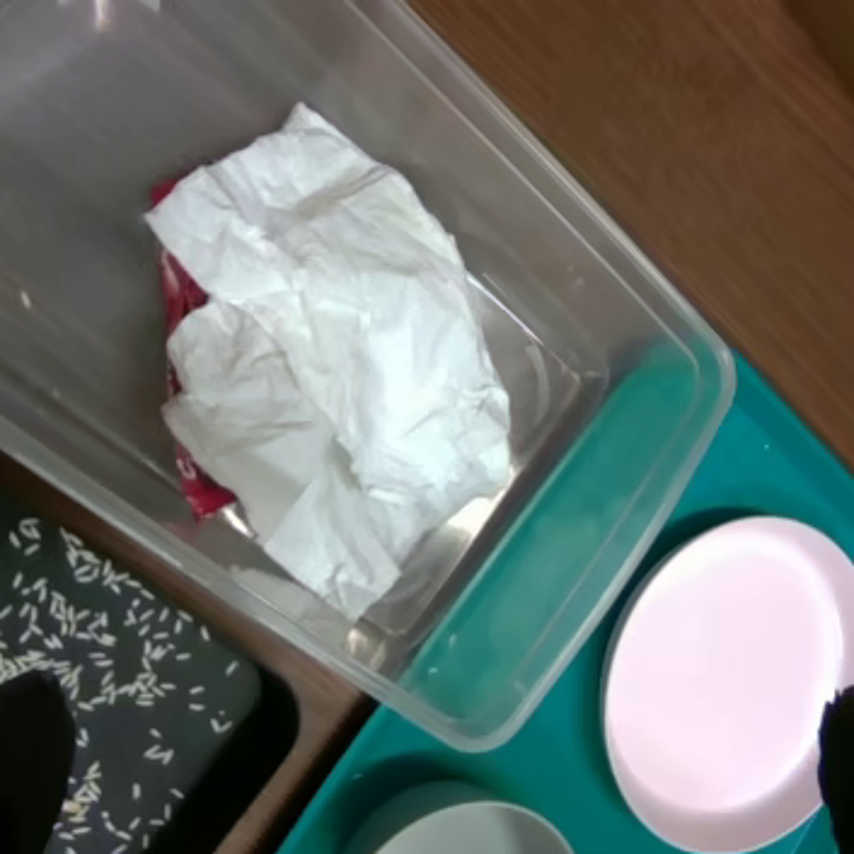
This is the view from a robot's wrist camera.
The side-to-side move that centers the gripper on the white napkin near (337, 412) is 4 cm to the left.
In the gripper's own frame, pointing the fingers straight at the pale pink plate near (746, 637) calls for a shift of 17 cm to the right and 23 cm down.
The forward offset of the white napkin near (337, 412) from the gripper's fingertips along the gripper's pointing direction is 21 cm.
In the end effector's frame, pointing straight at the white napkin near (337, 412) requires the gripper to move down.
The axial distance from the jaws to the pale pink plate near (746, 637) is 28 cm.
